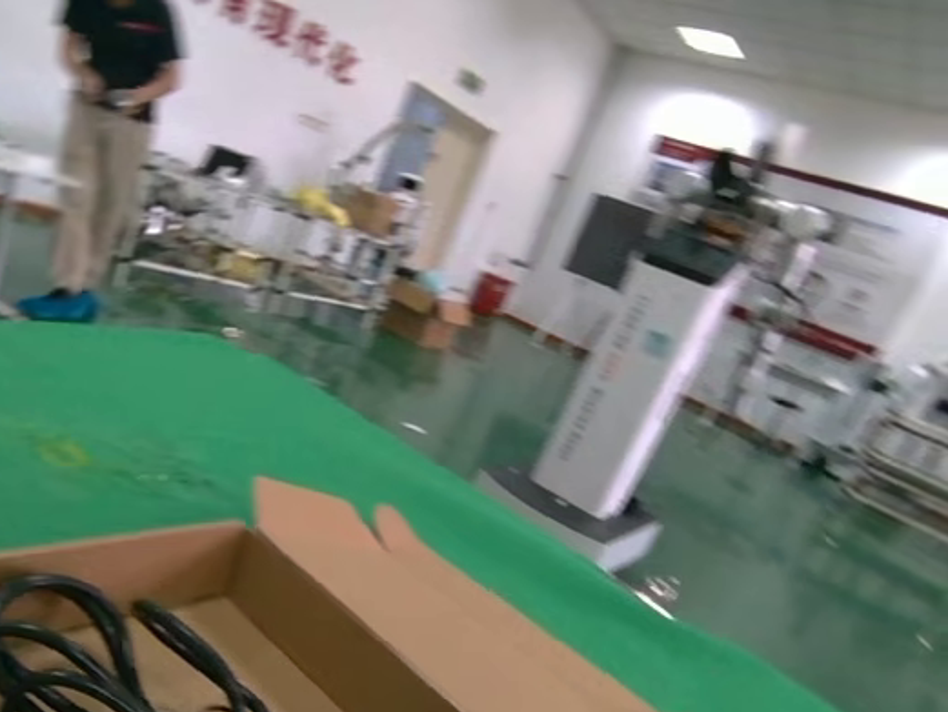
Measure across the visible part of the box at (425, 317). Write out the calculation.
Actual span ≈ 60.0 cm
Opposite edges: (389, 301), (457, 331)
Span in the image = sqrt((457 - 389)^2 + (331 - 301)^2) = 74 px
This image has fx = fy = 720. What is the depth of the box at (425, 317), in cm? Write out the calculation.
Depth = focal length * actual span / span in the image = 720 * 60.0 / 74 = 583.8 cm
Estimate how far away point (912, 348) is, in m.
5.46
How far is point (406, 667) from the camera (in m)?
0.38
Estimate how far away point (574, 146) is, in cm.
682.9
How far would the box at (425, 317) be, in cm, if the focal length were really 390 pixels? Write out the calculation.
Depth = focal length * actual span / span in the image = 390 * 60.0 / 74 = 316.2 cm
